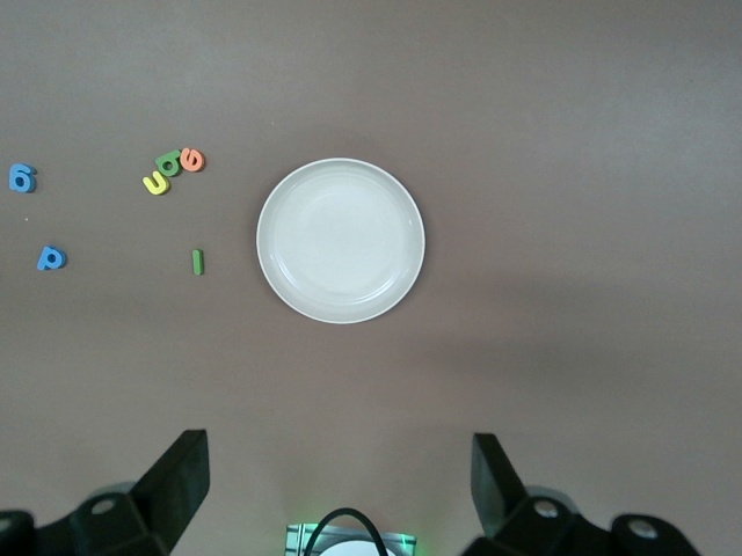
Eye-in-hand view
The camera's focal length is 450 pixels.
What's the minimum gripper opening that fits around the beige plate?
A) 13.7 inches B) 7.9 inches C) 4.5 inches
=> B
Find the distance between the beige plate and the camera.
A) 21.7 inches B) 40.8 inches C) 77.0 inches
=> A
